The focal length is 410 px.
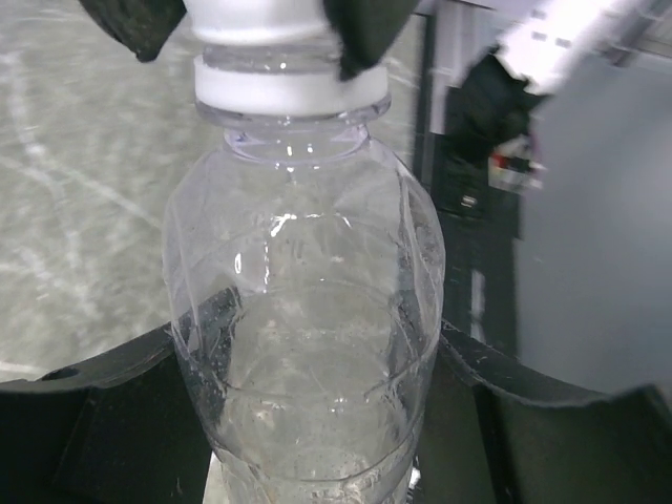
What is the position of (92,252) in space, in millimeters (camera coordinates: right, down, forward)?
(-254, -2, 429)

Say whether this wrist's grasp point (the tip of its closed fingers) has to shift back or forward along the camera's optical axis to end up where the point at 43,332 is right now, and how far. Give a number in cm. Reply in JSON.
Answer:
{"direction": "forward", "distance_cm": 24.5}

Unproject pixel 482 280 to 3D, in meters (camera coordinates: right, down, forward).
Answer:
(0.174, 0.031, 0.484)

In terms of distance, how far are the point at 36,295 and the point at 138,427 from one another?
421mm

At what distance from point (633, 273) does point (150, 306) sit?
58.1 cm

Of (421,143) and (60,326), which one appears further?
(421,143)

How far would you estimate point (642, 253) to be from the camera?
1.752 feet

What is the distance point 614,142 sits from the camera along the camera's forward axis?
1.969 ft

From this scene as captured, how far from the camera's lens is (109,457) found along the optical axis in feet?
0.217

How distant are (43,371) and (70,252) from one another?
0.393 ft

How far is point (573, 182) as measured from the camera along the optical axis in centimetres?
56.0

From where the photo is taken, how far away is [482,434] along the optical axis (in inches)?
2.48

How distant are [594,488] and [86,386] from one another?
0.230ft

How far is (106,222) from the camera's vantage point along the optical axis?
17.43 inches

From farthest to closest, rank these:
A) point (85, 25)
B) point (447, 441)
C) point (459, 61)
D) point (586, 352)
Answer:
point (459, 61) > point (85, 25) > point (586, 352) > point (447, 441)

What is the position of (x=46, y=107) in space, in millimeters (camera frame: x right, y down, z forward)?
(-341, -174, 482)

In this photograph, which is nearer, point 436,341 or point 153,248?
point 436,341

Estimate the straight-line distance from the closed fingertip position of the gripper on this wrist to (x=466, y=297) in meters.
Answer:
0.362

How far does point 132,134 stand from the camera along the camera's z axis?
486 mm

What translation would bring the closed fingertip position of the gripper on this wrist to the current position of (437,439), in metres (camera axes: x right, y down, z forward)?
(0.029, 0.024, -0.057)

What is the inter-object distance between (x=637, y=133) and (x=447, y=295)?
425mm

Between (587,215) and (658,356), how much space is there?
0.189m

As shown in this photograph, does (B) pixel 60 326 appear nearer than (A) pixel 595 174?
Yes

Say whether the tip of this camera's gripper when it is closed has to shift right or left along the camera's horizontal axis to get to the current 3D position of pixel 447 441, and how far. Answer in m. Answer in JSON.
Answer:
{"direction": "right", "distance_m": 0.029}

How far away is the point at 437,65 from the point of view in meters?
0.602

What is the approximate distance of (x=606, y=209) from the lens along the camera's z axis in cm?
55.1

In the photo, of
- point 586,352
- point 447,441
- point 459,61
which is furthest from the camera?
point 459,61
